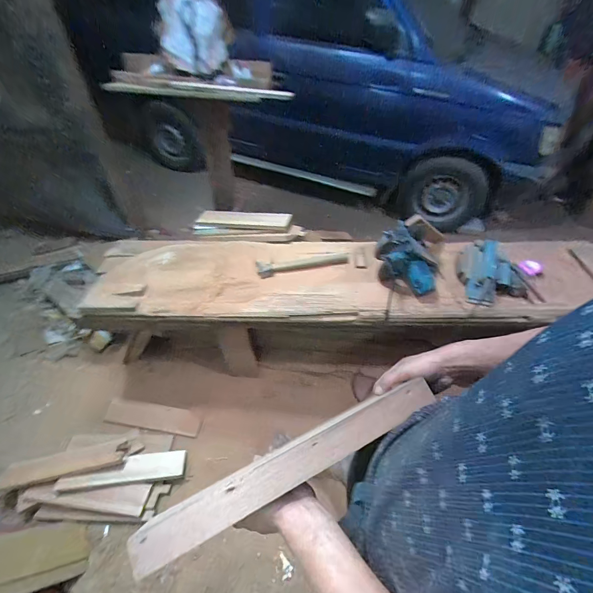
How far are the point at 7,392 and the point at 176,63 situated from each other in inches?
67.83

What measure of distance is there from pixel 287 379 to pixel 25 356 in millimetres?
1429

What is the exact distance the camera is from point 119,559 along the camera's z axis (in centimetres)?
112.2

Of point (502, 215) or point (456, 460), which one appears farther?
point (502, 215)

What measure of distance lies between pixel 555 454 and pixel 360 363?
4.382 feet

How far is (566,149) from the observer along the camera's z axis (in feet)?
6.580

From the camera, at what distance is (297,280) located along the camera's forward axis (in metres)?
1.183

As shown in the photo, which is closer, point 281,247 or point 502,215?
point 281,247

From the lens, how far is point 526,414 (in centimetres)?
21.8

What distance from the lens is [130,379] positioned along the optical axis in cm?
152.5

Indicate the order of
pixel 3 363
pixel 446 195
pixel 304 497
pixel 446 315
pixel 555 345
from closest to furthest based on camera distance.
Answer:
pixel 555 345 < pixel 304 497 < pixel 446 315 < pixel 3 363 < pixel 446 195

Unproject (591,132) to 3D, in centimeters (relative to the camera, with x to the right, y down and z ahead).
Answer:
(187.5, -104.4, 197.7)

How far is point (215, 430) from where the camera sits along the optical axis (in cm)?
143.7

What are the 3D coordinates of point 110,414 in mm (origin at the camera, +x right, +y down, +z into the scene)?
(-860, 545, 1439)

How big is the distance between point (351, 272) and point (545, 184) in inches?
77.75

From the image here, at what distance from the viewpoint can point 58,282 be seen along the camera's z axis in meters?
1.915

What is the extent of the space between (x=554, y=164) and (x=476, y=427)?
2.599 meters

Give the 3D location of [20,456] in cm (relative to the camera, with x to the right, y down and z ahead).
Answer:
(-119.2, 69.0, 134.3)

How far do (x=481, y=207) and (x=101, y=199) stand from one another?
270.5 cm

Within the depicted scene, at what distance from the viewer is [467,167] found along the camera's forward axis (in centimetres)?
208.3

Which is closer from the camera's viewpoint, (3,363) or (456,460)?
(456,460)

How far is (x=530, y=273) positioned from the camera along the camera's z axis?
3.486ft

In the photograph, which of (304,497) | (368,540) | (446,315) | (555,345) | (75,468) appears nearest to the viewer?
(555,345)
